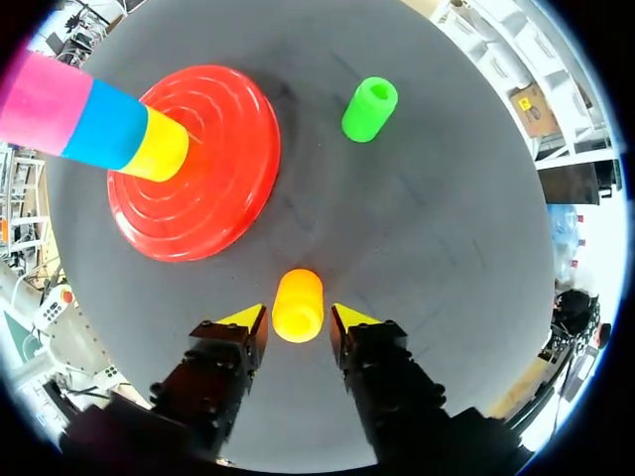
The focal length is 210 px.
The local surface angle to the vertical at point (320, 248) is 90 deg.
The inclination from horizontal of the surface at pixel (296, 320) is 5 deg.
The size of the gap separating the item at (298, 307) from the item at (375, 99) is 96 millimetres.
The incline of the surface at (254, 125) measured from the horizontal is 3 deg.
